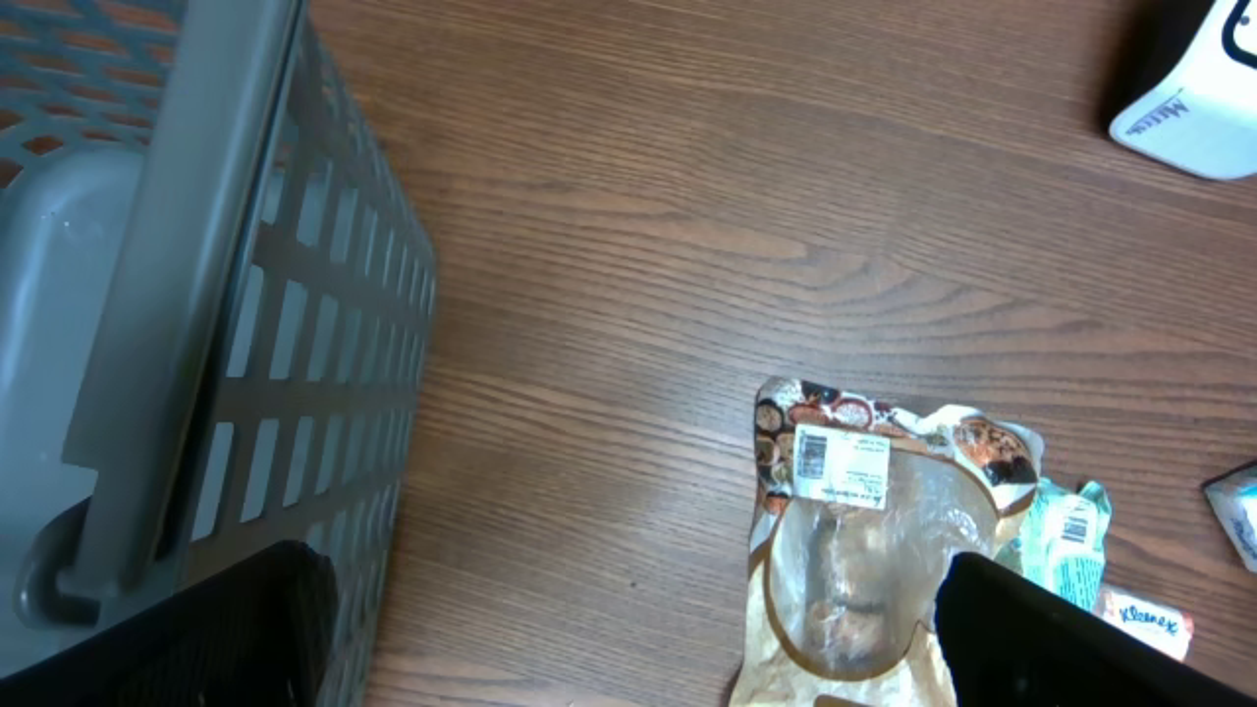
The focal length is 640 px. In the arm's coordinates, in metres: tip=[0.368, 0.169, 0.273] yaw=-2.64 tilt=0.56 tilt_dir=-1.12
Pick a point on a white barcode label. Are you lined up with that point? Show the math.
White barcode label: at (839, 458)
Going straight down, the gripper lands at: (614, 463)
Gap right in the image ≈ 0.120 m
Gap up in the image ≈ 0.006 m
Image right, in the arm's axes = (cos(yaw), sin(yaw)) = (cos(-2.64), sin(-2.64)) = (-0.877, -0.481)
Image up, in the arm's axes = (-sin(yaw), cos(yaw)) = (0.481, -0.877)
Move = gap right * image right + gap up * image up = 0.120 * (-0.877, -0.481) + 0.006 * (0.481, -0.877) = (-0.102, -0.063) m
Goal = tip + move = (0.368, 0.169) + (-0.102, -0.063) = (0.266, 0.106) m
Distance to move = sqrt((-0.102)^2 + (-0.063)^2) = 0.120 m
Lined up (within 0.02 m)? 0.120 >= 0.02, so no
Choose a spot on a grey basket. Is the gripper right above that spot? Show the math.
Grey basket: at (220, 277)
Going straight down, the gripper lands at: (614, 463)
Gap right in the image ≈ -0.069 m
Gap up in the image ≈ 0.048 m
Image right, in the arm's axes = (cos(yaw), sin(yaw)) = (cos(-2.64), sin(-2.64)) = (-0.877, -0.481)
Image up, in the arm's axes = (-sin(yaw), cos(yaw)) = (0.481, -0.877)
Move = gap right * image right + gap up * image up = -0.069 * (-0.877, -0.481) + 0.048 * (0.481, -0.877) = (0.084, -0.009) m
Goal = tip + move = (0.368, 0.169) + (0.084, -0.009) = (0.452, 0.160) m
Distance to move = sqrt(0.084^2 + (-0.009)^2) = 0.084 m
Lined up (within 0.02 m)? 0.084 >= 0.02, so no
